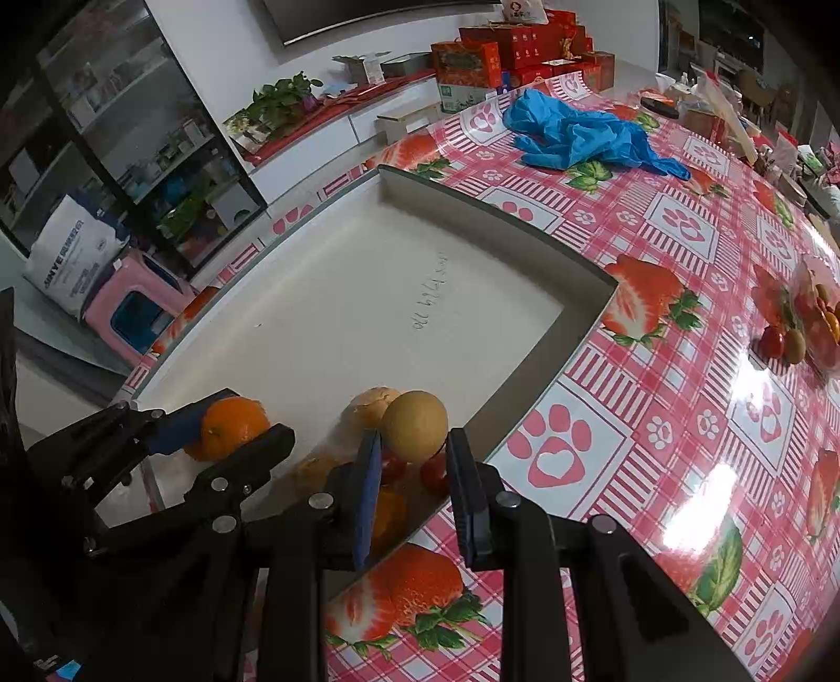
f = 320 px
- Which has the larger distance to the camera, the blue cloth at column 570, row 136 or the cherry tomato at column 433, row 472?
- The blue cloth.
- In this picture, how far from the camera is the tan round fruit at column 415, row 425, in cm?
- Around 11.1 centimetres.
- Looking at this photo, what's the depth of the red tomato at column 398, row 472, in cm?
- Around 14.7 centimetres.
